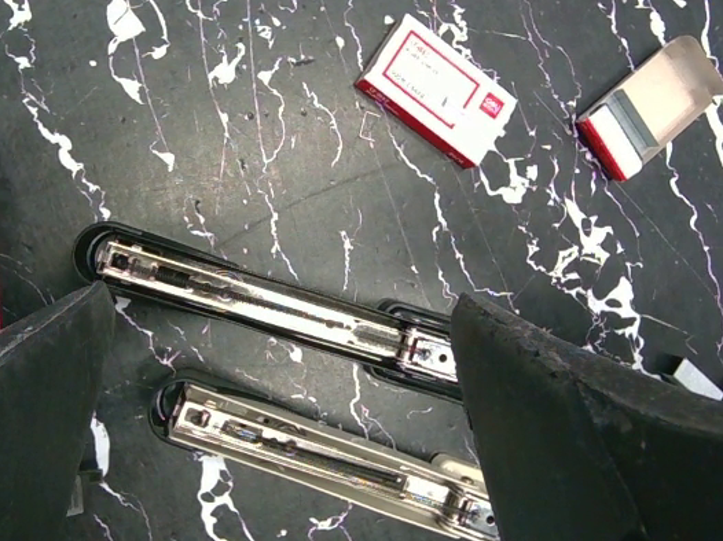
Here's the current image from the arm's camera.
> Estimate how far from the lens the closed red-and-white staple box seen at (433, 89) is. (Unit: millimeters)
274
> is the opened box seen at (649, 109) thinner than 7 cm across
Yes.
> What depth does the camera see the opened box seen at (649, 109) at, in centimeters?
30.4
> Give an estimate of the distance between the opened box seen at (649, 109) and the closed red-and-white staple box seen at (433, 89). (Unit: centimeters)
12.3
